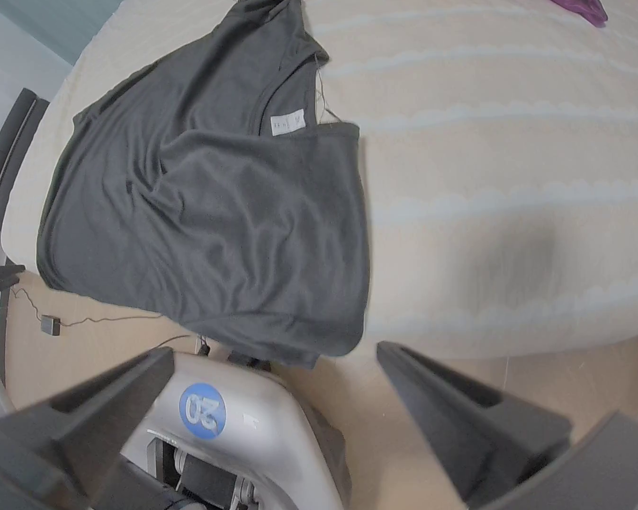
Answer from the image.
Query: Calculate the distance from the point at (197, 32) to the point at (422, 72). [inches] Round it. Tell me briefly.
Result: Around 15 inches.
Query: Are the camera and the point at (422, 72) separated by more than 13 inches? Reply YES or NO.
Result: NO
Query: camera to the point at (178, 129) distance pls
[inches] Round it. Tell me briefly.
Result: Somewhere near 9 inches.
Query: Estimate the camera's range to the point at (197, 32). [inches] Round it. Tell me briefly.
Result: Roughly 11 inches from the viewpoint.
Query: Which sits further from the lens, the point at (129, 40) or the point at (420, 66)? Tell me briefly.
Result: The point at (129, 40) is further.
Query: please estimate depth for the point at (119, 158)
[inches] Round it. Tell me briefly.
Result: Approximately 10 inches.
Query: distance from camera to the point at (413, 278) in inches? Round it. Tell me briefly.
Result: Roughly 6 inches.
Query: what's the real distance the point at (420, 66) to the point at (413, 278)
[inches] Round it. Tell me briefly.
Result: They're about 7 inches apart.
